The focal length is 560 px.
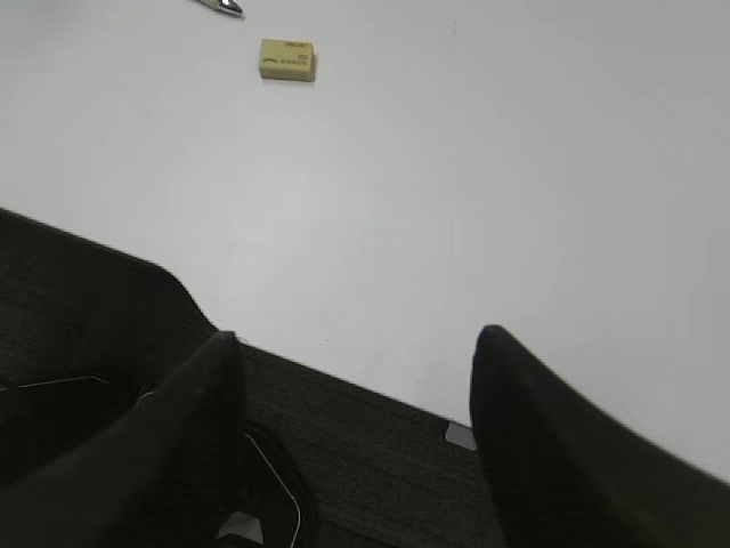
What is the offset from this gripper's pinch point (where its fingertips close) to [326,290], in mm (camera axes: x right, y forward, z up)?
(-21, 190, 5)

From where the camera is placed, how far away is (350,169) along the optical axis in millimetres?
333

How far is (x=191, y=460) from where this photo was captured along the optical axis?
86mm

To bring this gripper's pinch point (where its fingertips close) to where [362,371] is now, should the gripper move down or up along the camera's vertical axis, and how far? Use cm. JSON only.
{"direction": "down", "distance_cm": 3.8}

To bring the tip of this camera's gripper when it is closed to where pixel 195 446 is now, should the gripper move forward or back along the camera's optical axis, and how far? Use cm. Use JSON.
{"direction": "back", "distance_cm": 3.3}

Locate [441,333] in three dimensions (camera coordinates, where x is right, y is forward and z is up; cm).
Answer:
(4.1, 30.6, -4.4)

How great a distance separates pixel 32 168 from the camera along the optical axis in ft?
1.07

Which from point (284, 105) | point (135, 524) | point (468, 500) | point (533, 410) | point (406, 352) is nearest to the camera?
point (135, 524)

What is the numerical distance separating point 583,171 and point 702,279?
89 millimetres

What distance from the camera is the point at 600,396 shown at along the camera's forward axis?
0.980 ft

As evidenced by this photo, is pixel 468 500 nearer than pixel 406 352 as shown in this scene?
No

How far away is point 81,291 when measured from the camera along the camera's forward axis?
3.287 feet

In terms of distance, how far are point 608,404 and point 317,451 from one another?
0.72m

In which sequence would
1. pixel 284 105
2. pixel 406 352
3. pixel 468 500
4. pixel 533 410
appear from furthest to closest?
pixel 468 500
pixel 284 105
pixel 406 352
pixel 533 410

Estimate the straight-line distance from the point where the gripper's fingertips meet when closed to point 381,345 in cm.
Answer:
18.4

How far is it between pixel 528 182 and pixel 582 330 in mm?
91

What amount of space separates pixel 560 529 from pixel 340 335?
23.2 cm

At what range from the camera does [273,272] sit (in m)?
0.31

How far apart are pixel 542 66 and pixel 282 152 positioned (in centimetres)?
17.3

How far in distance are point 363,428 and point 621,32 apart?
75.3cm

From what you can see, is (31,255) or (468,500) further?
(31,255)

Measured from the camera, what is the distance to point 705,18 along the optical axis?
14.54 inches

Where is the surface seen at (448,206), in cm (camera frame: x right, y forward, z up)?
(4.8, 32.8, 2.8)

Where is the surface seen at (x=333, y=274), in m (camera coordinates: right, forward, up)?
(-0.019, 0.314, -0.012)

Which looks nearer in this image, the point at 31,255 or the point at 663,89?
the point at 663,89

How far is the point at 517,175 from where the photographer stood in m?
0.33

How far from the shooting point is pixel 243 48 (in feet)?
1.17
